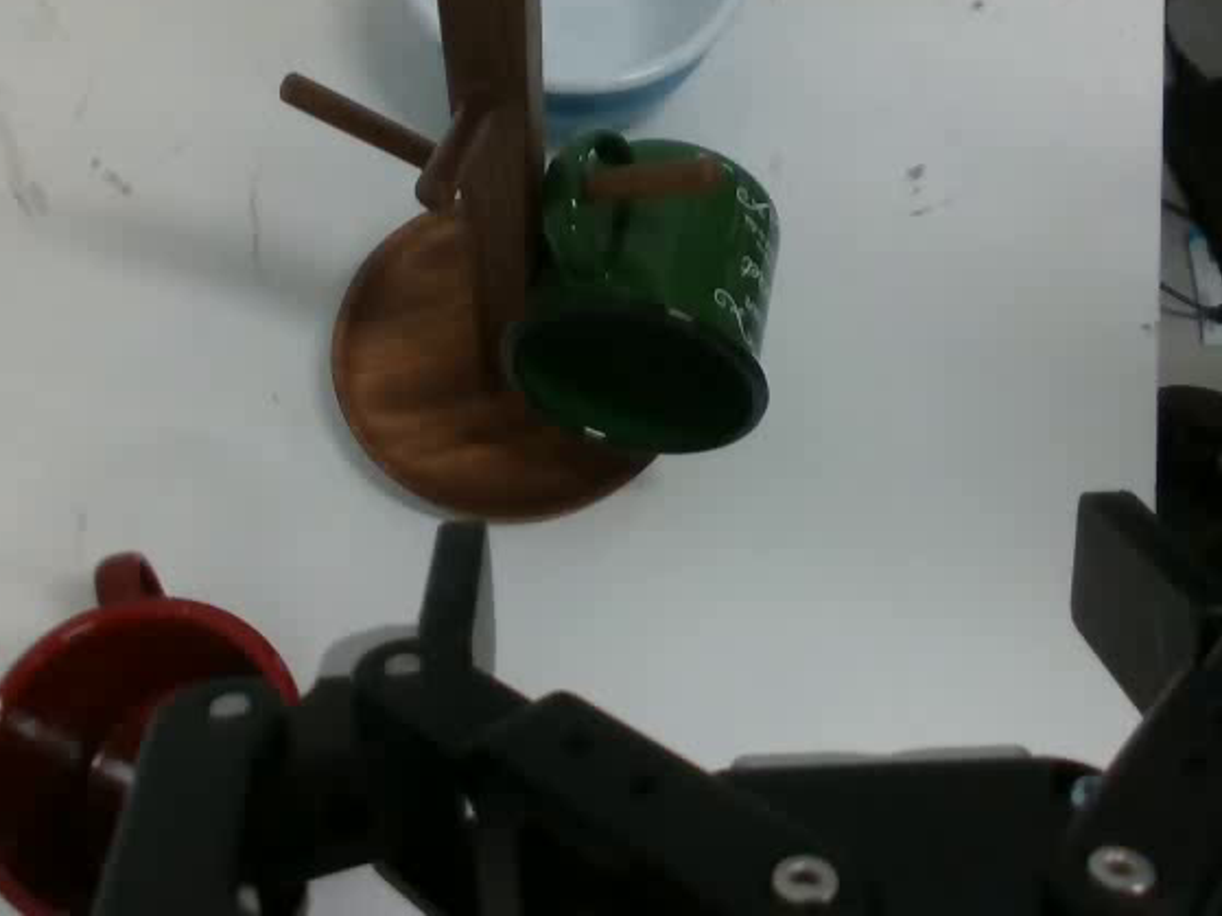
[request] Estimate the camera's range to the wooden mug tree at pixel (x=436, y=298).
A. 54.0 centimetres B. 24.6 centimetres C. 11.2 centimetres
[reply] A
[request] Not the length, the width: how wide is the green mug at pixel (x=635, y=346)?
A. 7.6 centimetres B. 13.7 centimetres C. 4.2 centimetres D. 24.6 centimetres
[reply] A
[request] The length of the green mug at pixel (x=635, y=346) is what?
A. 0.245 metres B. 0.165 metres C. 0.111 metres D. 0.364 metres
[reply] C
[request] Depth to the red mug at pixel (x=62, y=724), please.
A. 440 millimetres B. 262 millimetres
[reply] A
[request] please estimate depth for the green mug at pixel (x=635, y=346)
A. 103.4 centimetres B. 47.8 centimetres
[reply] B
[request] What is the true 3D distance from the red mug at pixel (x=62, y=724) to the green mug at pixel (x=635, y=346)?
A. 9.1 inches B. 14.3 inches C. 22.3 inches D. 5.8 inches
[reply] A
